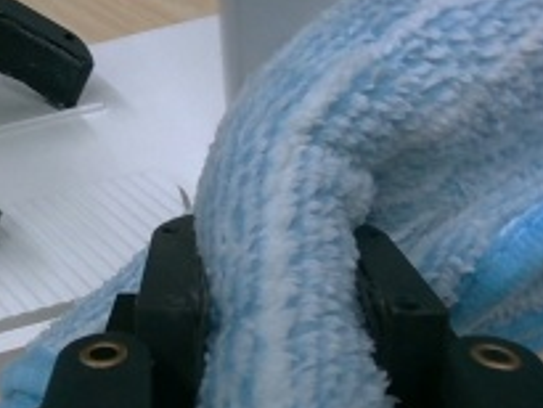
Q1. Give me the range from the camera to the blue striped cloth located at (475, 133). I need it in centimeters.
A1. 9.3cm

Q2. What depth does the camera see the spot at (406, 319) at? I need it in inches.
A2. 2.9in

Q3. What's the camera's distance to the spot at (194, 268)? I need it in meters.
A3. 0.083m

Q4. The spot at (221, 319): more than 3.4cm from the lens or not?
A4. Yes

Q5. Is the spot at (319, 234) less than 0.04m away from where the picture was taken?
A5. No

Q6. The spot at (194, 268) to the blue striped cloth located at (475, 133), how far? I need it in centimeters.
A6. 4.8cm

